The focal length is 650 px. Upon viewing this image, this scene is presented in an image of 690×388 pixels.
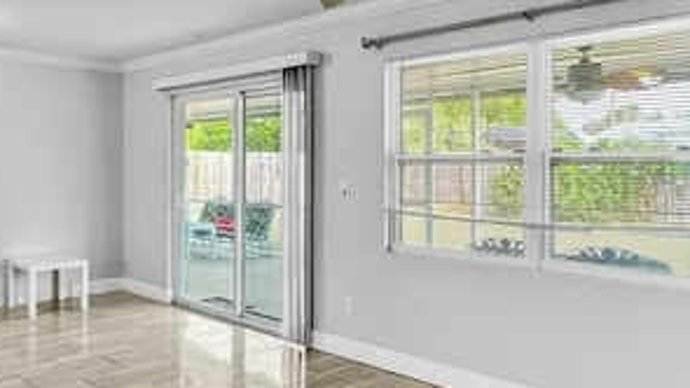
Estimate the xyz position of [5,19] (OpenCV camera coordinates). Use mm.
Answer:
(-2606, -1342, 4548)

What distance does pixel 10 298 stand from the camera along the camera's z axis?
5781mm

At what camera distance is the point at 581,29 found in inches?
147

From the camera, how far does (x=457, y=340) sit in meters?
4.25

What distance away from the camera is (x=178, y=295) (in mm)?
6271

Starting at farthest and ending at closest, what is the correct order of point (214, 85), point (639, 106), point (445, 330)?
point (214, 85)
point (445, 330)
point (639, 106)

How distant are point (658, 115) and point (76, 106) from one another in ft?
16.9

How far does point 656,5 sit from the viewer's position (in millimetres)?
3514

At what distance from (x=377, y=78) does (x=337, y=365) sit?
6.62 feet

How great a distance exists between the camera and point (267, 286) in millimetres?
5575

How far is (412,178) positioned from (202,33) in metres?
2.25

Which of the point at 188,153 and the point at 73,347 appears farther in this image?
the point at 188,153

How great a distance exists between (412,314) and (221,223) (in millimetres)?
2248

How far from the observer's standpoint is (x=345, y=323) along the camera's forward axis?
4826 millimetres

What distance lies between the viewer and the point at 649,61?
3.59m

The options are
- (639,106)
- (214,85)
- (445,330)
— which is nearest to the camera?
(639,106)

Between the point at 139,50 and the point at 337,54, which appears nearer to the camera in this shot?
the point at 337,54

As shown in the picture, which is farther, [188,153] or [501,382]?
[188,153]

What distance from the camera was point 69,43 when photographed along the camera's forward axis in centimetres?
547

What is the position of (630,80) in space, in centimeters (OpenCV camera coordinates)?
(142, -59, 365)

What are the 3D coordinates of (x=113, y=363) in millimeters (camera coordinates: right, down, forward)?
(-1628, 1186, 4332)

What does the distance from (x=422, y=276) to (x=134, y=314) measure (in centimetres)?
282

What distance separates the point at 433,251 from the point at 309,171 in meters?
1.14
